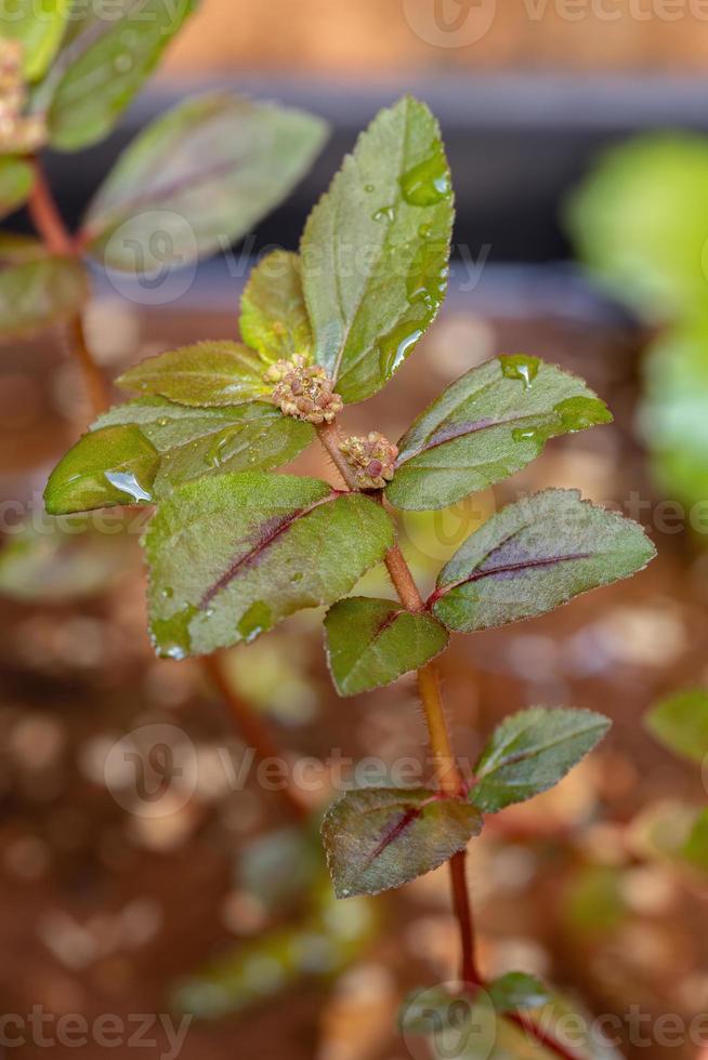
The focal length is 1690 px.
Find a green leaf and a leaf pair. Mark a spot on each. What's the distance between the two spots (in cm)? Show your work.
Green leaf: pixel (379, 250), depth ≈ 18.5 cm
Leaf pair: pixel (487, 584), depth ≈ 18.0 cm
Gap in the image plane ≈ 3.8 cm
Depth gap = 18.5 - 18.0 = 0.5 cm
Distance = √(gap in the image plane² + depth gap²) = √(3.8² + 0.5²) = 3.8 cm
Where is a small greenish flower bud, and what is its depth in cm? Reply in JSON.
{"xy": [303, 391], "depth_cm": 18.0}
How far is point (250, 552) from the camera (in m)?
0.171
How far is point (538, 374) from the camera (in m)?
0.180
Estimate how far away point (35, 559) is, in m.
0.274
